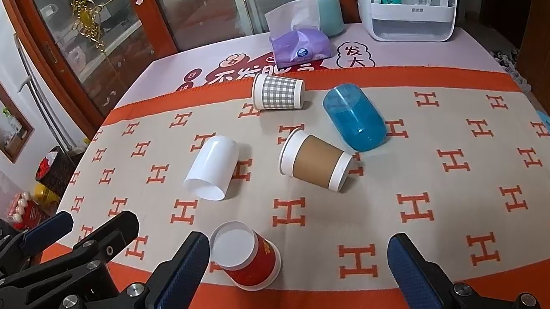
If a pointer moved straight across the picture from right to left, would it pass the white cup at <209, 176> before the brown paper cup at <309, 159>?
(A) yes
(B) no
(B)
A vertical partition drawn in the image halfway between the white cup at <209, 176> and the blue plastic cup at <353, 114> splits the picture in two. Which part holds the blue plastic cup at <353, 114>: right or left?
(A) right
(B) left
(A)
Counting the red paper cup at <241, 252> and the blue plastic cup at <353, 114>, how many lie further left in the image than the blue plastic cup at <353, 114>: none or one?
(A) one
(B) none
(A)
